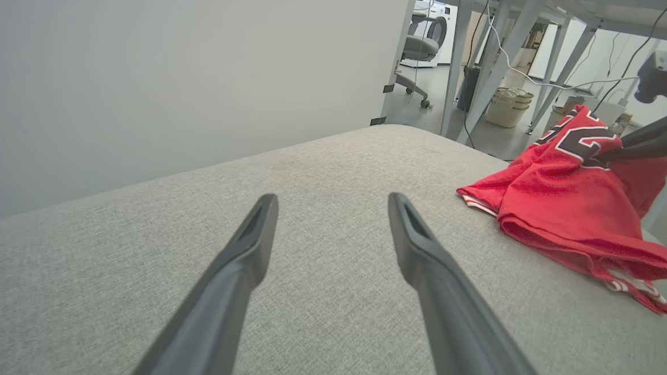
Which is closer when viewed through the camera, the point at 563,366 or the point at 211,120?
the point at 563,366

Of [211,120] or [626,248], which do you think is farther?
[211,120]

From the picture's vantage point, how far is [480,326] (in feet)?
0.196

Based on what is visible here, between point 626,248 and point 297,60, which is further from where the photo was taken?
point 297,60

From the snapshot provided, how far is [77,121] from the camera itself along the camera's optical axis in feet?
1.249

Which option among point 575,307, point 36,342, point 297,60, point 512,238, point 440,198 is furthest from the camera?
point 297,60

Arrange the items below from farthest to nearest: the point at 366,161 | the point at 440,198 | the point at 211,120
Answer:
the point at 211,120, the point at 366,161, the point at 440,198

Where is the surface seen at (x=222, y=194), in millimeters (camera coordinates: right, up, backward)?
(-114, -6, -281)

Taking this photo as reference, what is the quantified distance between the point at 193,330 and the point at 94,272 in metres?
0.186

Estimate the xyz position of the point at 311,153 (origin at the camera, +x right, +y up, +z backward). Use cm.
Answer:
(-3.3, 5.1, -40.9)

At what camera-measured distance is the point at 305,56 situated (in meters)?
0.560

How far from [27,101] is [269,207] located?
47.2cm

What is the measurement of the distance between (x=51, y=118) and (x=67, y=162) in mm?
70

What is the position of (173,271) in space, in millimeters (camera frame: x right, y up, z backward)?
(-113, -59, -191)

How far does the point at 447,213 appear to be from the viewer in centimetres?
30.7

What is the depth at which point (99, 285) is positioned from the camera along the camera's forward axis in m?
0.173

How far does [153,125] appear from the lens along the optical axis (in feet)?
1.469

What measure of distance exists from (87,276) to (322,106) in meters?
0.561

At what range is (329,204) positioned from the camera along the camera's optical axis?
0.287 metres

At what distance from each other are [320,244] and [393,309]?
76 mm

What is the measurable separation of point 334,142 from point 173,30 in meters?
0.300

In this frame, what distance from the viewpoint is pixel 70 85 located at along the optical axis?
0.355m

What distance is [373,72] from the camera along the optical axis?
70.5 centimetres
